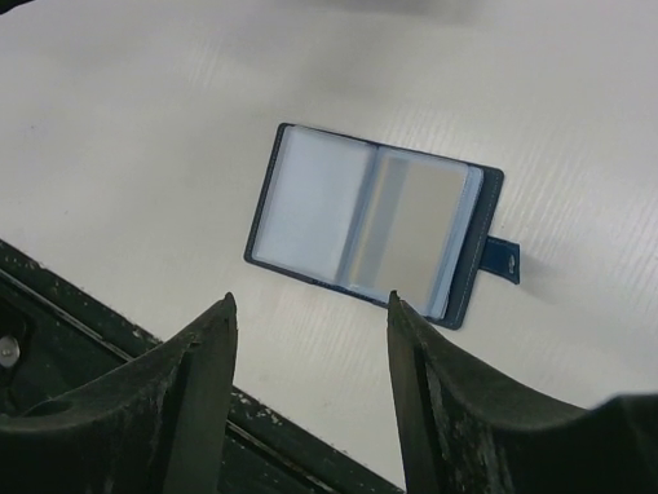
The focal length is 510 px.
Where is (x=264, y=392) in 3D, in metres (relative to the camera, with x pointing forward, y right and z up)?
(0.366, -0.047, -0.105)

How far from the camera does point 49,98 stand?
458mm

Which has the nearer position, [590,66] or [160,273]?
[590,66]

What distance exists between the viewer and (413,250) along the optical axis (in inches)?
12.58

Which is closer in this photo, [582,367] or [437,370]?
[437,370]

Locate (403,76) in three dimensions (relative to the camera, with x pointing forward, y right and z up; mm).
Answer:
(337, 50, 113)

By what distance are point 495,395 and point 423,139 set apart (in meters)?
0.270

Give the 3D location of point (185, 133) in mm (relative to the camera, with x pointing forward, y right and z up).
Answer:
(401, -113, 89)

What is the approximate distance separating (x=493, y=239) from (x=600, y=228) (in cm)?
6.0

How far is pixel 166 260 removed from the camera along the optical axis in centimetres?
40.3

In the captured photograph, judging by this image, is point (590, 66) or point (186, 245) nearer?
point (590, 66)

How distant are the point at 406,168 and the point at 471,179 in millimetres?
41

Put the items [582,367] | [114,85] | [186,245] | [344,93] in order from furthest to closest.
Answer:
1. [114,85]
2. [186,245]
3. [344,93]
4. [582,367]

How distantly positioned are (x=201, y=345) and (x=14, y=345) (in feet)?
1.417

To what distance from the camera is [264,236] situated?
36.2cm

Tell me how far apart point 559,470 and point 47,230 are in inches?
19.36

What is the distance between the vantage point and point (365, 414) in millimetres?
338

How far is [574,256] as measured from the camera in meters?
0.294

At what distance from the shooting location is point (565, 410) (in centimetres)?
7.0

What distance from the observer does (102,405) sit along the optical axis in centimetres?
7.7

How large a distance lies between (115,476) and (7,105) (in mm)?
524

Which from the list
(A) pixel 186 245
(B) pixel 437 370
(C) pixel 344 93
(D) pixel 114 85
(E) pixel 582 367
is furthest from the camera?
(D) pixel 114 85

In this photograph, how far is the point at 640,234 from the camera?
11.11 inches
